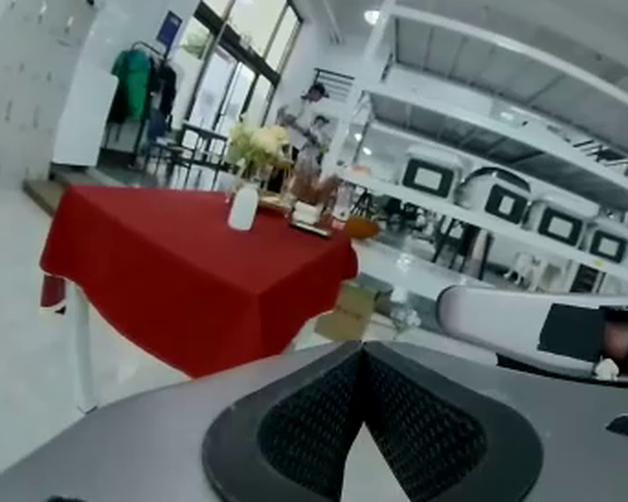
Euclidean the table located at 193,280–point 134,118 - 341 cm.
the table located at 193,280 range from camera - 48 cm.
point 134,118 depth - 282 cm.
